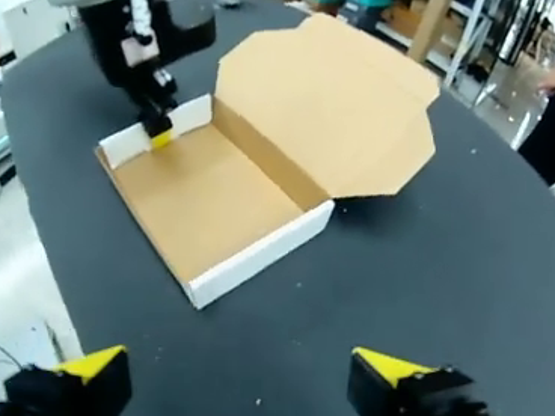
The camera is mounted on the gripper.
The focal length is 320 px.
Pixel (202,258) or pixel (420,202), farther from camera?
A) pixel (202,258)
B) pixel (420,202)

B) pixel (420,202)

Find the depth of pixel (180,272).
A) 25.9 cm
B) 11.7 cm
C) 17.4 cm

A) 25.9 cm

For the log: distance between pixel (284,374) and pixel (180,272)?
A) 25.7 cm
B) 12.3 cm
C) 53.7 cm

B) 12.3 cm

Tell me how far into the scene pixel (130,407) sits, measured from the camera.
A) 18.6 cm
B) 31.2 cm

A) 18.6 cm

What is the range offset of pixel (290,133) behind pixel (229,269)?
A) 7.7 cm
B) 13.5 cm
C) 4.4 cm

A) 7.7 cm

